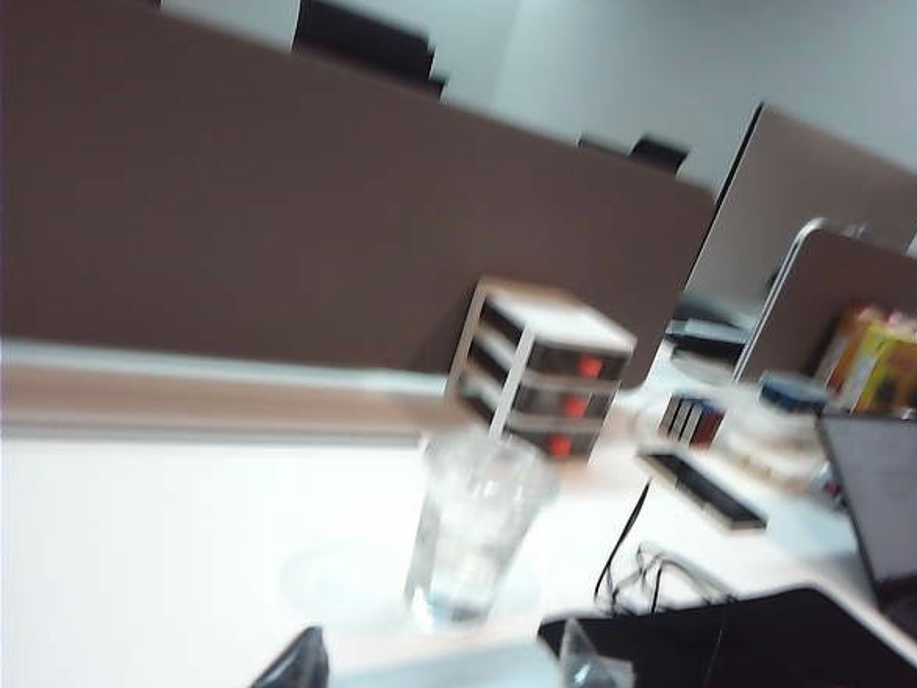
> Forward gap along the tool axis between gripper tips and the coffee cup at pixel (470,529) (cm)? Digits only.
29.1
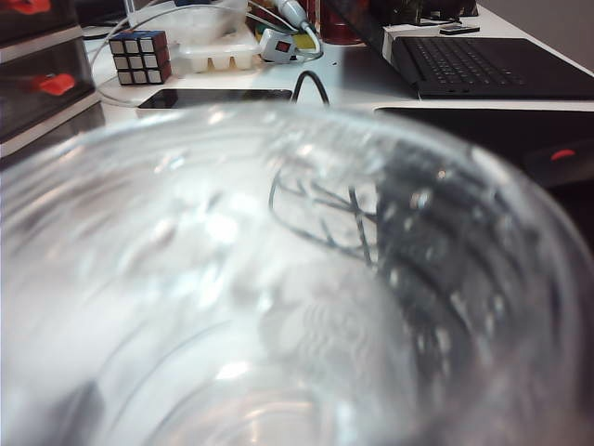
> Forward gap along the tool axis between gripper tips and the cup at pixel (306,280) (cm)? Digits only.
14.4
